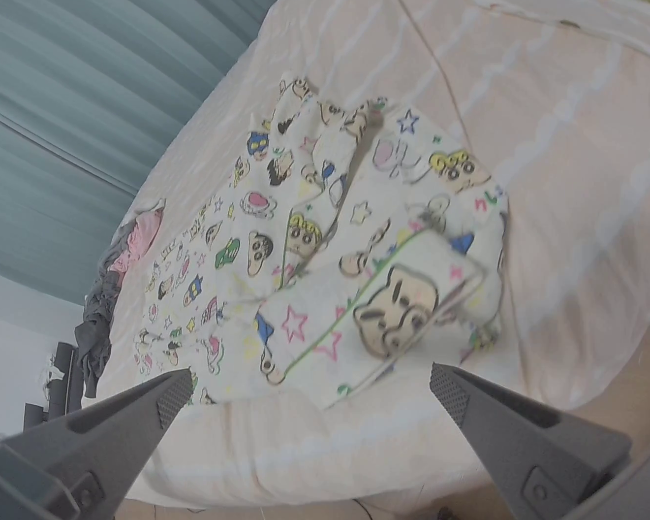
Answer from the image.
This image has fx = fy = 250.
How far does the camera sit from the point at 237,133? Around 49.7 centimetres.
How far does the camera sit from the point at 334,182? Around 24.0 centimetres.
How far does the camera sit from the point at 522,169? Around 15.1 centimetres.
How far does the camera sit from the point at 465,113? Around 18.9 centimetres.
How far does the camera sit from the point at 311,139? Around 27.8 centimetres.
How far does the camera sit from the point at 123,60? Around 88.6 centimetres.
